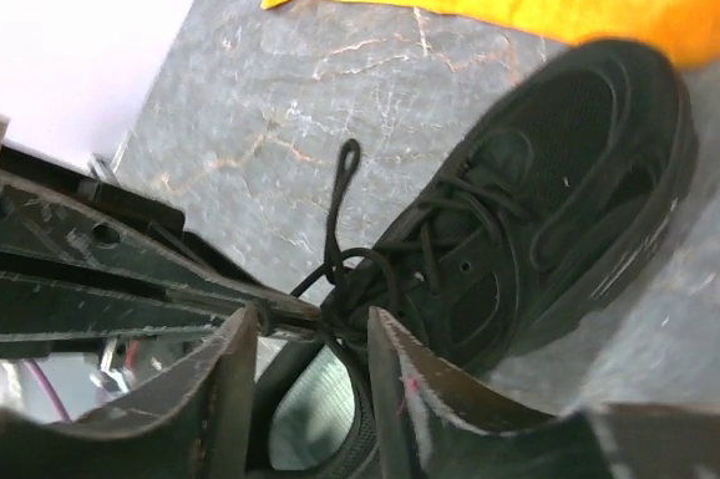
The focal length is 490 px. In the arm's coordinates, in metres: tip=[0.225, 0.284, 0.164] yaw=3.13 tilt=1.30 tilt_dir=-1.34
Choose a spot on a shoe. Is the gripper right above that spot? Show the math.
Shoe: at (547, 210)
Going straight down, the gripper lands at: (504, 363)
Gap right in the image ≈ 0.052 m
Gap up in the image ≈ 0.047 m
Image right, in the arm's axes = (cos(yaw), sin(yaw)) = (cos(3.13), sin(3.13)) = (-1.000, 0.012)
Image up, in the arm's axes = (-sin(yaw), cos(yaw)) = (-0.012, -1.000)
Move = gap right × image right + gap up × image up = 0.052 × (-1.000, 0.012) + 0.047 × (-0.012, -1.000) = (-0.053, -0.046) m
New position = tip + move = (0.225, 0.284) + (-0.053, -0.046) = (0.172, 0.238) m
Distance to move = √((-0.053)² + (-0.046)²) = 0.070 m
Lined up (within 0.02 m)? 0.070 ≥ 0.02, so no
